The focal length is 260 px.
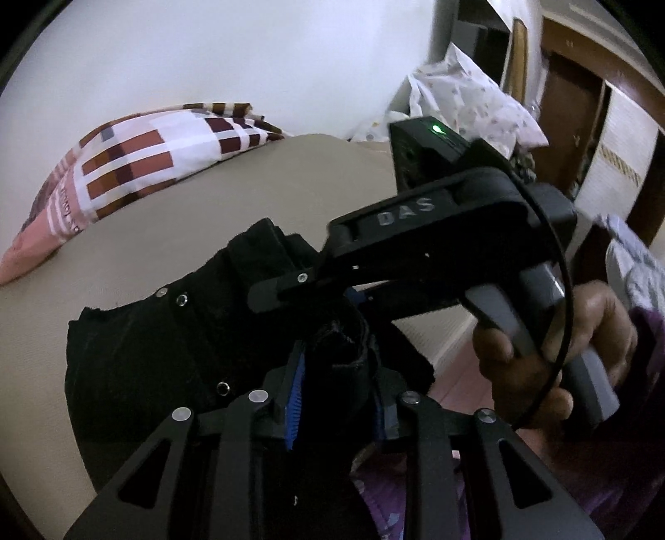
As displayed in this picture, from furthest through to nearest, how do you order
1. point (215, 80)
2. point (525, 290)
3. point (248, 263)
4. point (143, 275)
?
point (215, 80) → point (143, 275) → point (248, 263) → point (525, 290)

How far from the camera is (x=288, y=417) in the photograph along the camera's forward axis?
0.07m

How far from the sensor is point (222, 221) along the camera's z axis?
1.026ft

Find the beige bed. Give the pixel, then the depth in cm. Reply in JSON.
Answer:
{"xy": [187, 224], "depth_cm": 30.6}

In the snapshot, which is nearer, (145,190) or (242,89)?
(145,190)

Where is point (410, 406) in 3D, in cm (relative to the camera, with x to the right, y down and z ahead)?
(2.5, 4.1, 7.2)

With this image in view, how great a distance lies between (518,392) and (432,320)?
0.477 ft

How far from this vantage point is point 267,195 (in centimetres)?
36.5

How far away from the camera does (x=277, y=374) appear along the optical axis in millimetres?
91

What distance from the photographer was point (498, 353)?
0.10m

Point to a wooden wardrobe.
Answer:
(582, 125)

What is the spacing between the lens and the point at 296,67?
55.7 centimetres

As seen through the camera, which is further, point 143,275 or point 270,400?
point 143,275

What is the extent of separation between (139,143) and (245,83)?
35.9cm

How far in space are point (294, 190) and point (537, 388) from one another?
0.39 m

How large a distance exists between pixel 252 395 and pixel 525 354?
0.392 feet

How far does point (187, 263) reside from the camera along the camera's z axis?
10.05 inches

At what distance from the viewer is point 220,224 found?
1.010 feet

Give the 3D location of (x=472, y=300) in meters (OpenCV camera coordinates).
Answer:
(0.064, 0.009, 0.104)
